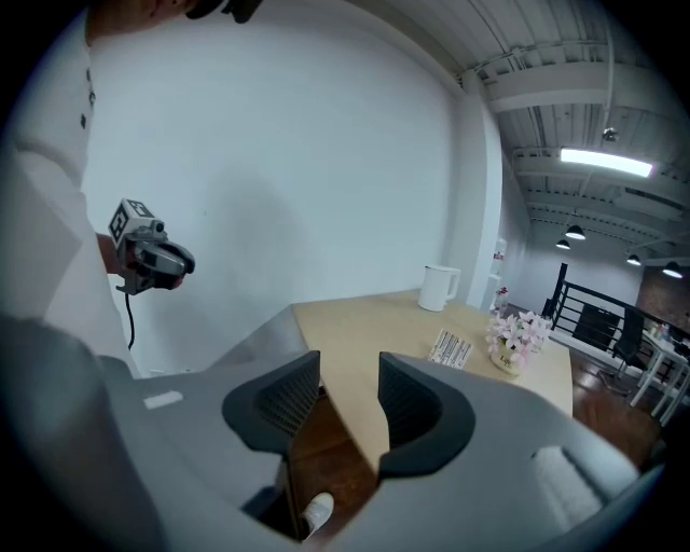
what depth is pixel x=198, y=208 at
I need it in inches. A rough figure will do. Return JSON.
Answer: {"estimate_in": 19}
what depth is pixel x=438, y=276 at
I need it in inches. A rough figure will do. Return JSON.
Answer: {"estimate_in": 30}
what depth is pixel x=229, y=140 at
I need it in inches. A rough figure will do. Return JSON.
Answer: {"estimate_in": 18}
